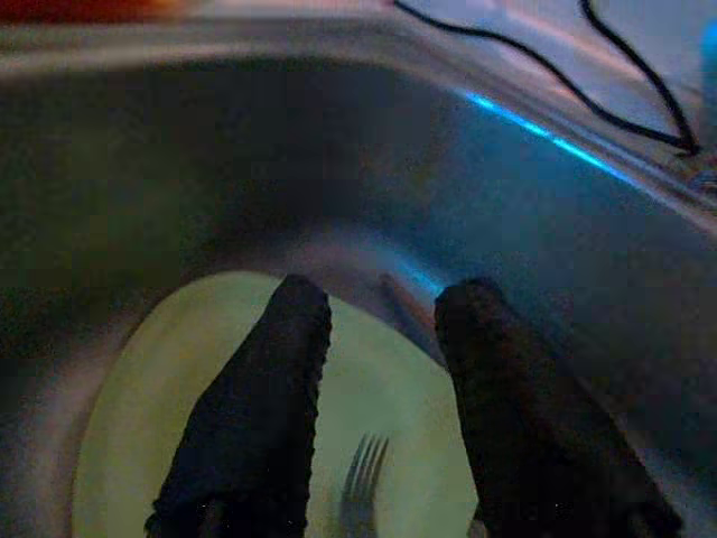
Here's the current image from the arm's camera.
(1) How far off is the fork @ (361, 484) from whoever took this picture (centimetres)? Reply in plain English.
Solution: Looks like 24.6 cm.
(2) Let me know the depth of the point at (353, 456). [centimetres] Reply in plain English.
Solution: 25.5 cm or so.
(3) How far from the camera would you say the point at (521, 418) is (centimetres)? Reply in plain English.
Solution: The depth is 6.4 cm.
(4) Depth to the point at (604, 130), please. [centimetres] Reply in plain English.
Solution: About 31.9 cm.
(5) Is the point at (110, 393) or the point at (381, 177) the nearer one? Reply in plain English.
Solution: The point at (110, 393).
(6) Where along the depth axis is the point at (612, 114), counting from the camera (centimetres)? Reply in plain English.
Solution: That's 33.0 cm.
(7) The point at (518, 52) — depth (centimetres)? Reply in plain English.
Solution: Roughly 36.6 cm.
